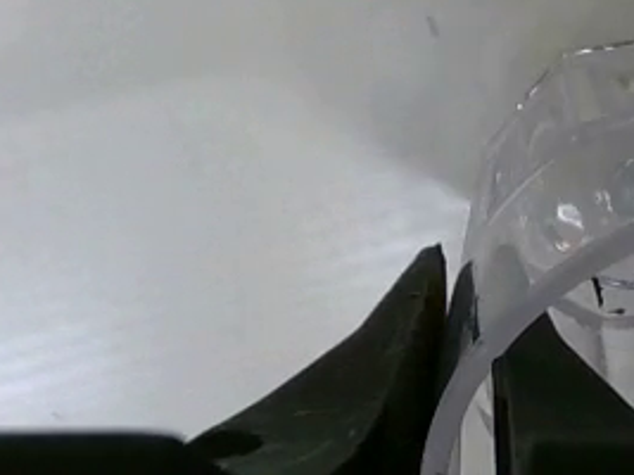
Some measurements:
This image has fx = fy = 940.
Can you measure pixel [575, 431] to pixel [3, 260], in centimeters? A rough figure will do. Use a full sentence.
The real-world distance between pixel [575, 431] and pixel [3, 260] is approximately 15 cm.
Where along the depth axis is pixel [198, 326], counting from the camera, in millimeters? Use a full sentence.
Pixel [198, 326] appears at a camera distance of 217 mm.
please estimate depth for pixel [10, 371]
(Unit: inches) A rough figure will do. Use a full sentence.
The camera is separated from pixel [10, 371] by 9 in.
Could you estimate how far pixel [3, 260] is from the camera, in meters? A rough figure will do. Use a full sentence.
In this image, the depth of pixel [3, 260] is roughly 0.21 m.
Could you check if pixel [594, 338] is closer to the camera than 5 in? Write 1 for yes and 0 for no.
0
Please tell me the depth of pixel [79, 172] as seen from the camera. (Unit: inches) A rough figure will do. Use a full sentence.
From the viewpoint of this photo, pixel [79, 172] is 8 in away.
